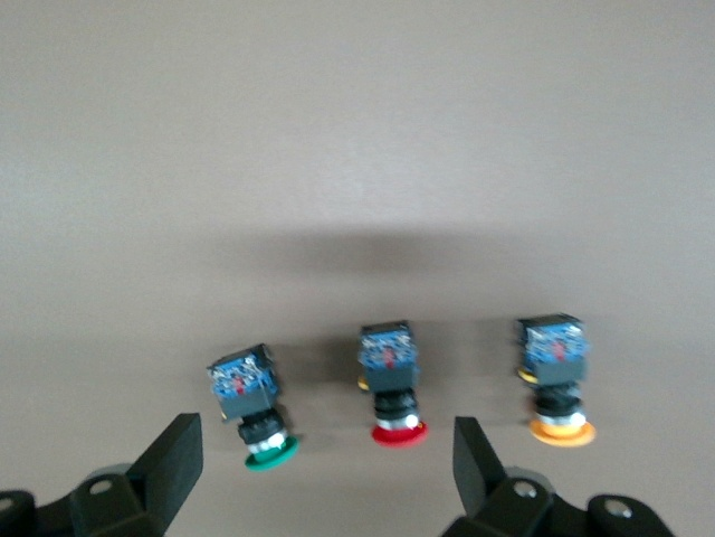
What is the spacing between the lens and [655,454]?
0.309 metres

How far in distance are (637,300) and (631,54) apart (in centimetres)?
16.1

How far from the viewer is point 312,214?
0.297 metres

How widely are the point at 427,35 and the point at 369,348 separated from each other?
20.6cm

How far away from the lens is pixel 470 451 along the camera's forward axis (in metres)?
0.123

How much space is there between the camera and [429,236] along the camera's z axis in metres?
0.296

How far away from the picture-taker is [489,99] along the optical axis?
282 millimetres

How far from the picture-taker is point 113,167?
0.299 meters

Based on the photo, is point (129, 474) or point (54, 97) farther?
point (54, 97)

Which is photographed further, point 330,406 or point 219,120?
point 330,406

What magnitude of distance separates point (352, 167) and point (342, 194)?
0.019 m

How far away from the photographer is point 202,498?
0.330 meters

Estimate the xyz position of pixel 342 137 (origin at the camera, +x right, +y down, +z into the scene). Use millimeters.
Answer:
(-12, -89, 290)

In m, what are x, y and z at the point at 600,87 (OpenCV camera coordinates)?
(0.156, -0.118, 0.278)

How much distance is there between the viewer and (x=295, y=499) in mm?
326

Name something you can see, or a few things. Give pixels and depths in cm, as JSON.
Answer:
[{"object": "red-capped button", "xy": [391, 392], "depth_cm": 28.7}, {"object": "orange-capped button", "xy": [555, 380], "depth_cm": 27.6}]

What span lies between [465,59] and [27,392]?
0.396 m

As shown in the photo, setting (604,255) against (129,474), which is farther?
(604,255)
